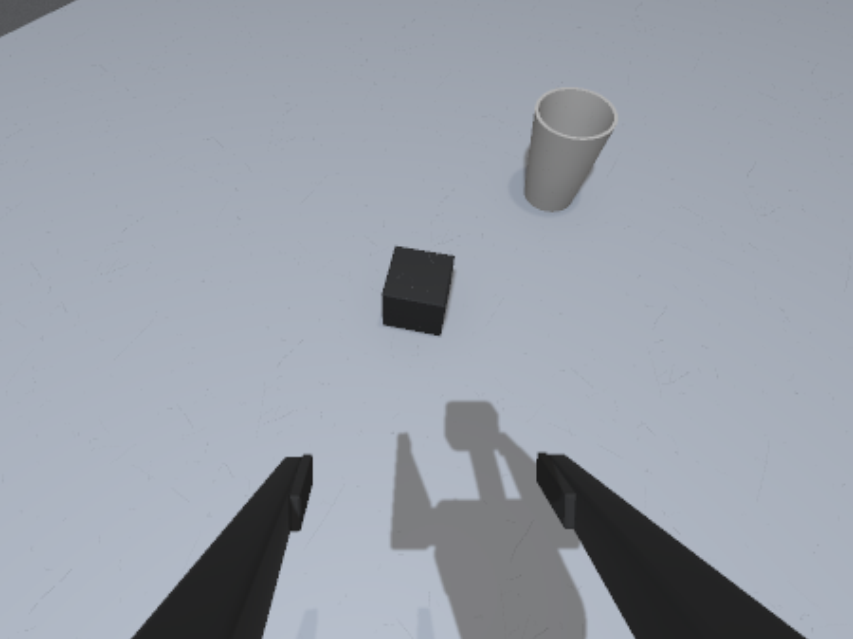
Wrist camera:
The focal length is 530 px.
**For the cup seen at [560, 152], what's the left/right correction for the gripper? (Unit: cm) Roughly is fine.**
13 cm to the right to line up with the cup seen at [560, 152].

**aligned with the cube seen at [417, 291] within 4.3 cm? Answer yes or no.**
yes

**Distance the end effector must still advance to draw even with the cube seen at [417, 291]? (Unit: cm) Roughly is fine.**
27 cm in the pointing direction.

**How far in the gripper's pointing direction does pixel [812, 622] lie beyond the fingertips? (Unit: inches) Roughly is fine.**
7 in.

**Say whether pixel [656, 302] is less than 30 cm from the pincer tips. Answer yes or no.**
no

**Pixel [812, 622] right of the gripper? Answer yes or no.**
yes

